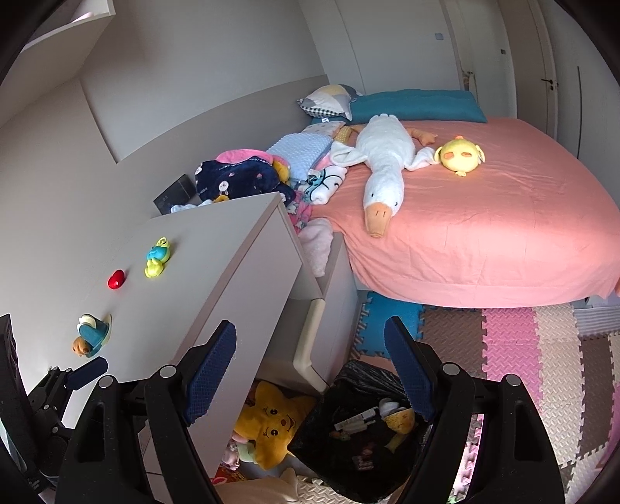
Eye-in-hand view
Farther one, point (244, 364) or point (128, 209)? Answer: point (128, 209)
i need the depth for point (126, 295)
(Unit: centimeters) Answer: 34.8
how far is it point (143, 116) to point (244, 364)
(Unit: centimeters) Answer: 80.2
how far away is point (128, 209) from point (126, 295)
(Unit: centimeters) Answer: 35.2
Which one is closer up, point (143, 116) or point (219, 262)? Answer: point (219, 262)
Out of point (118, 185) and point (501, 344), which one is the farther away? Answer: point (501, 344)
